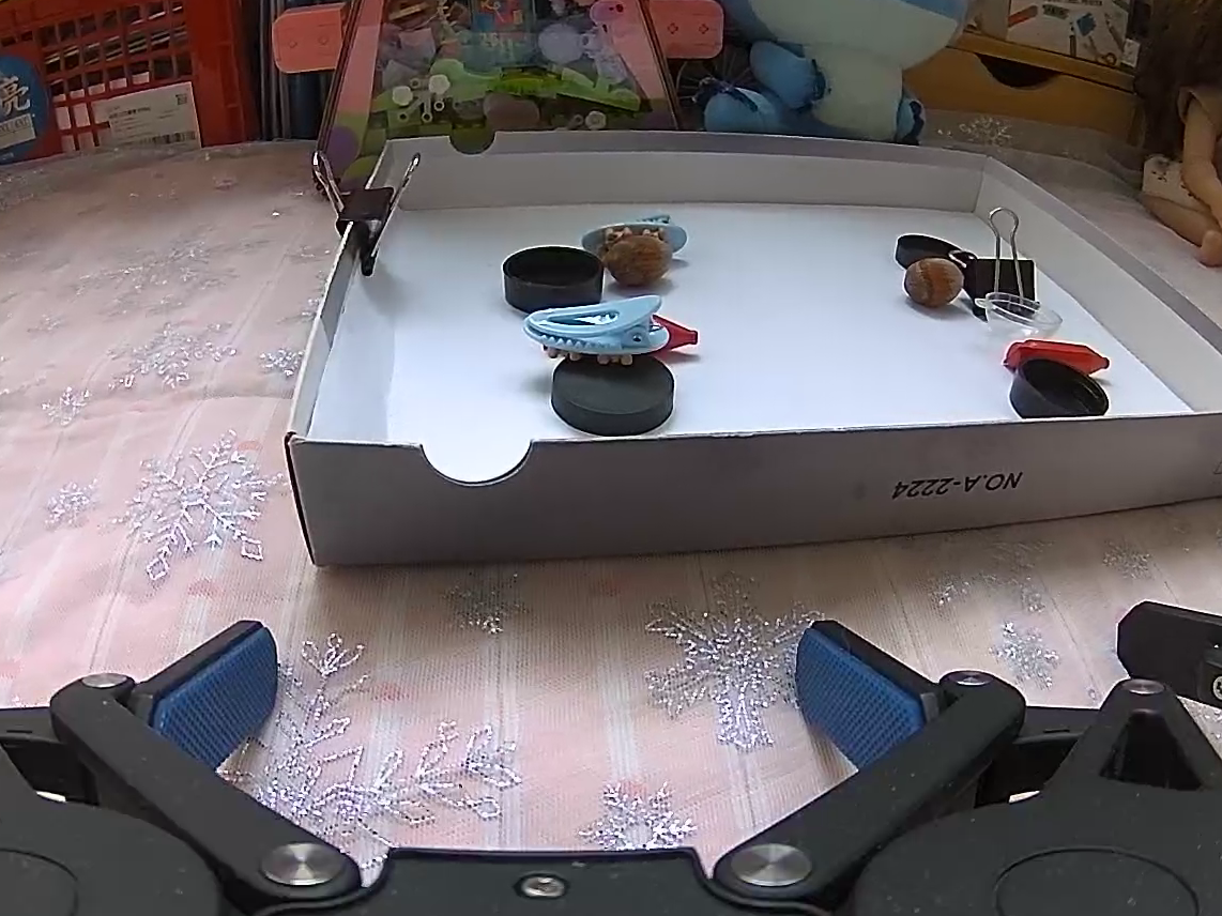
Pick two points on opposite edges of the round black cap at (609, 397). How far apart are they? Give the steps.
Real size ≈ 3.3 cm
Opposite edges: (551, 399), (673, 395)
Size in the image = √((673 - 551)² + (399 - 395)²) = 122 px
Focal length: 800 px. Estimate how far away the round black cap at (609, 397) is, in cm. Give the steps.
Distance = focal length · real size / size in the image = 800 · 3.3 / 122 = 21.6 cm
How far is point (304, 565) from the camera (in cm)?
17.3
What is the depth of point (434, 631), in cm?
16.0
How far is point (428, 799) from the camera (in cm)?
13.0
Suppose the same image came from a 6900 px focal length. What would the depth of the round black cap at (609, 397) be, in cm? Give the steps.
Distance = focal length · real size / size in the image = 6900 · 3.3 / 122 = 186.6 cm
